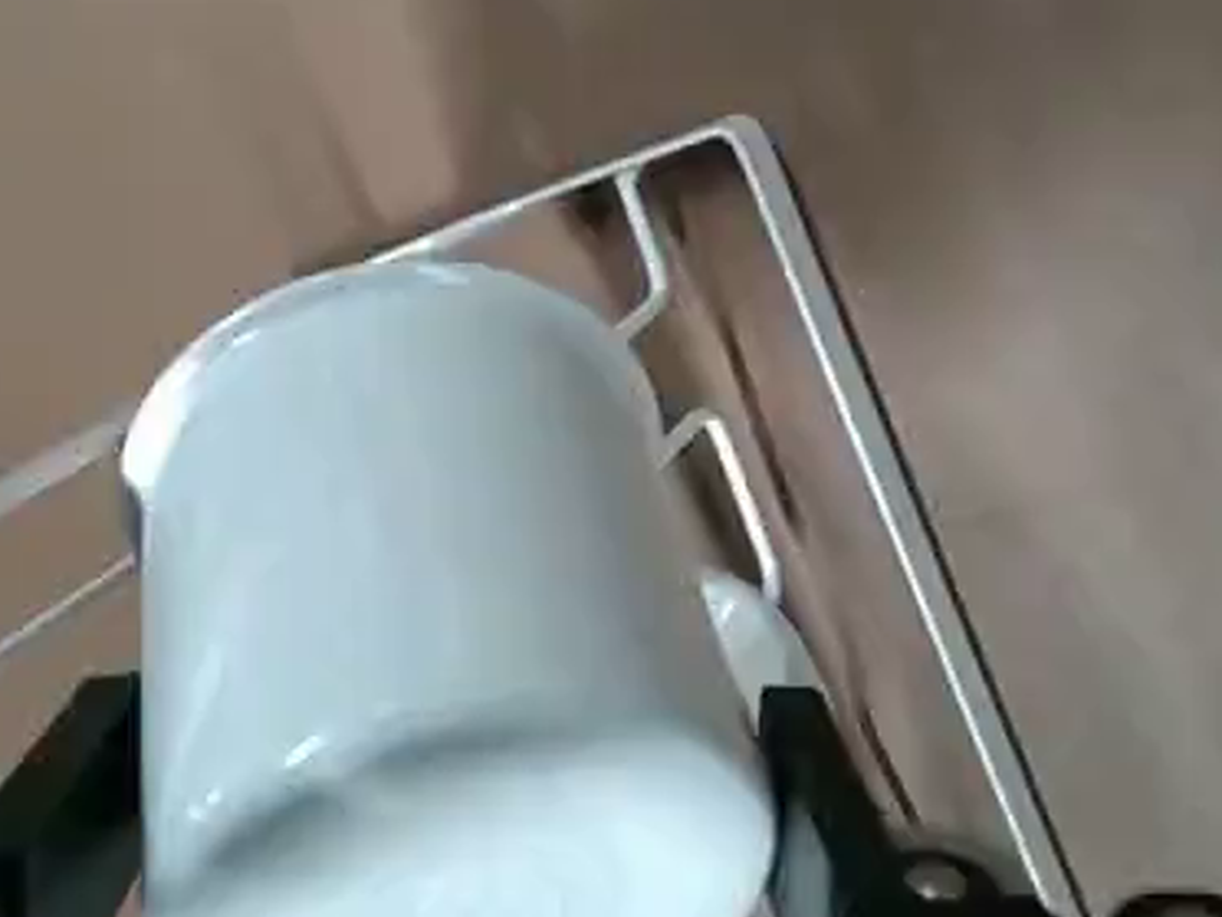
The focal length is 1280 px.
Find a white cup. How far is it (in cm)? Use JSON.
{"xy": [435, 681], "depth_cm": 11.5}
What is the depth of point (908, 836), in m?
0.109
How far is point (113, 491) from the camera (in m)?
0.372
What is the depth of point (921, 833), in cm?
10.9
